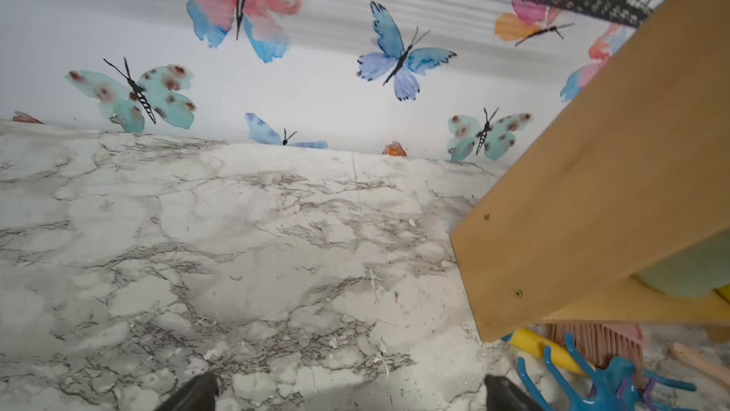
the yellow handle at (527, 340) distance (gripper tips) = 30.6 centimeters.
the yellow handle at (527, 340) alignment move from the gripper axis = Right: 20.1 centimeters / down: 15.9 centimeters.
